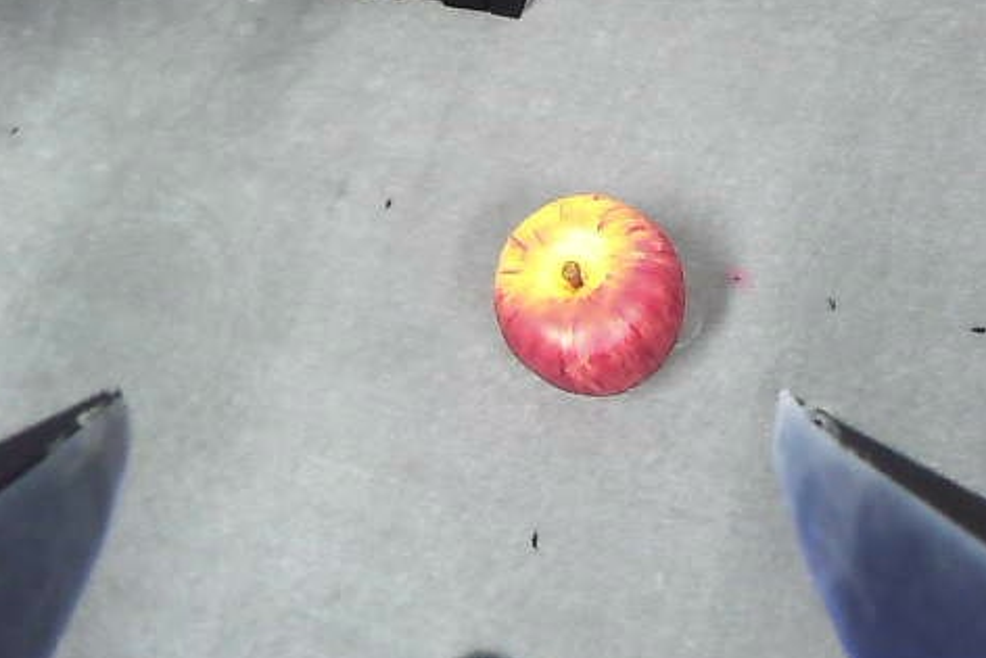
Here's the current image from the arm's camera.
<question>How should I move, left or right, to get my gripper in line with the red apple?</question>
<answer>right</answer>
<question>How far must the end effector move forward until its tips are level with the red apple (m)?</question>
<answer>0.185</answer>
